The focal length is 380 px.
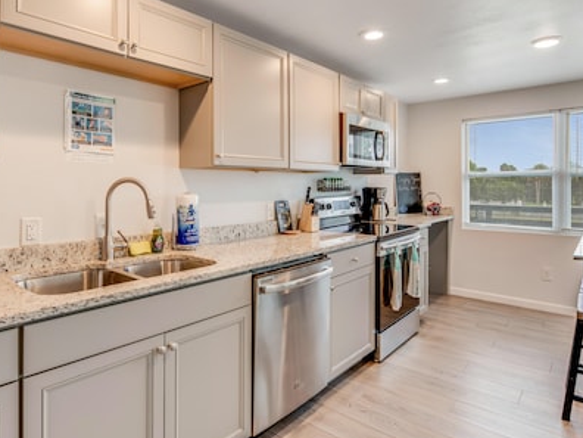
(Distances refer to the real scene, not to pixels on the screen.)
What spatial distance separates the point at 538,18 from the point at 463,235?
2666 mm

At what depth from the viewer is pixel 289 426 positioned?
219 centimetres

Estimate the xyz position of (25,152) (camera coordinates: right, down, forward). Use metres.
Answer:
(-1.20, -0.31, 1.69)

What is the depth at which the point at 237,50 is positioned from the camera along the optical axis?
7.09 feet

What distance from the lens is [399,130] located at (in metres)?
4.62

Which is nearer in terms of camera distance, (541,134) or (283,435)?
(283,435)

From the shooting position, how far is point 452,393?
2510 millimetres

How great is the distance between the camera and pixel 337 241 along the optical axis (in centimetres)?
258

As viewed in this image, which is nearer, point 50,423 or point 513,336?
point 50,423

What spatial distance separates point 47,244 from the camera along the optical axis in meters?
1.78

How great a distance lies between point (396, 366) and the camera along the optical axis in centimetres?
285

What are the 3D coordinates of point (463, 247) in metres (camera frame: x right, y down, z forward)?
(1.98, 0.30, 4.47)

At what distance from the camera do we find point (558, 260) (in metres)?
3.89

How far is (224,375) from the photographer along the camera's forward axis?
1778 millimetres

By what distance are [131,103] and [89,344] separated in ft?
4.26

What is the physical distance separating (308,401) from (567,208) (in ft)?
10.7

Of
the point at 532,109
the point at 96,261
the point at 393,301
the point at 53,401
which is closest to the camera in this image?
the point at 53,401

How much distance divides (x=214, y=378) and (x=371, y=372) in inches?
55.9

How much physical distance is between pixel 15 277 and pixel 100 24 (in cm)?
112

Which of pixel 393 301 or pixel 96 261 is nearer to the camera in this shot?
pixel 96 261

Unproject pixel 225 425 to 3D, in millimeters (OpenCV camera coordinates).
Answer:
(-295, 915, 1807)

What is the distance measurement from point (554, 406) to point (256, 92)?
2.58 meters

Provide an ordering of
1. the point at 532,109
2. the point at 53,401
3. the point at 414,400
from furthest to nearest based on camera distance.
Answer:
the point at 532,109 → the point at 414,400 → the point at 53,401
